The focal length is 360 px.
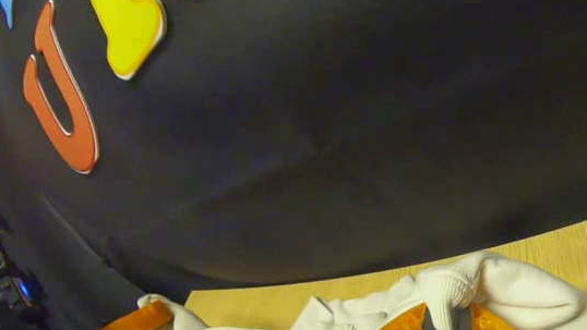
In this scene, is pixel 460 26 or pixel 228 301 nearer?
pixel 460 26

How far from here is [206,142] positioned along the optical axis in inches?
14.67

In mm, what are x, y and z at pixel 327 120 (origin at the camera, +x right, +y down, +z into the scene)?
(27, -41, 281)

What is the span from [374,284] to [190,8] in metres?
0.377

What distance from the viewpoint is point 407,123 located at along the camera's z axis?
25.0 centimetres

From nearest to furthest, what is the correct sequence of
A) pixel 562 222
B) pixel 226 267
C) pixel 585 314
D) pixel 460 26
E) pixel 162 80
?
pixel 585 314 → pixel 460 26 → pixel 562 222 → pixel 162 80 → pixel 226 267

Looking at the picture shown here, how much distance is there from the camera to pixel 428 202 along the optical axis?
0.966ft

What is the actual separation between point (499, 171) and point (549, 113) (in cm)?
7.1

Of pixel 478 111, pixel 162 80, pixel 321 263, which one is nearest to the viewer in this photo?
pixel 478 111

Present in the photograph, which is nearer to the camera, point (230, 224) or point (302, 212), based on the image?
point (302, 212)

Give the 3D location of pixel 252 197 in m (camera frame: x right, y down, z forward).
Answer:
(-0.048, 0.041, 0.400)

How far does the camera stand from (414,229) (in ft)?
1.075

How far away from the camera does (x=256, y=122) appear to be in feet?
1.048

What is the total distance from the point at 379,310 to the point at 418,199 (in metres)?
0.145

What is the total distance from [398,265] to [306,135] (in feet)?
0.687

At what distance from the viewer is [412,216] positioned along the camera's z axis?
1.035 ft

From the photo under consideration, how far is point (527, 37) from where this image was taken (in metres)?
0.167

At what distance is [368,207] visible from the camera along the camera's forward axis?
0.331 metres

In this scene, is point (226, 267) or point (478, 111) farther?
point (226, 267)

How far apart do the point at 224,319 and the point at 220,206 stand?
0.277 metres

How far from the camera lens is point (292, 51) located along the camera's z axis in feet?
0.835

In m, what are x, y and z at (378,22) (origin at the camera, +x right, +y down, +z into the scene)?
(0.048, -0.107, 0.209)

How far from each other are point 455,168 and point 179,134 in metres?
0.297
